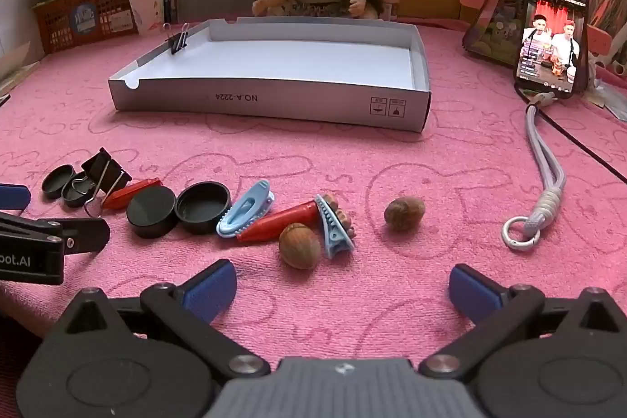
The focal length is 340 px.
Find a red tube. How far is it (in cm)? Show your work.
Position in the image: (267, 229)
Endpoints: (236, 239), (318, 210)
Size in pixels = √((318 - 236)² + (239 - 210)²) = 87 px
Actual size ≈ 4.7 cm
Distance = focal length · actual size / size in pixels = 340 · 4.7 / 87 = 18.4 cm
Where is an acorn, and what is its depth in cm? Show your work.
Position in the image: (403, 213)
Endpoints: (384, 213), (424, 213)
Size in pixels = 424 - 384 = 40 px
Actual size ≈ 2.2 cm
Distance = focal length · actual size / size in pixels = 340 · 2.2 / 40 = 18.7 cm
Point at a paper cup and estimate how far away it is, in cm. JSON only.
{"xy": [146, 2], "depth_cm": 48.6}
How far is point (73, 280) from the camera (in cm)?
14.2
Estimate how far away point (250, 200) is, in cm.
18.2
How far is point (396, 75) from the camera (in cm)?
34.9
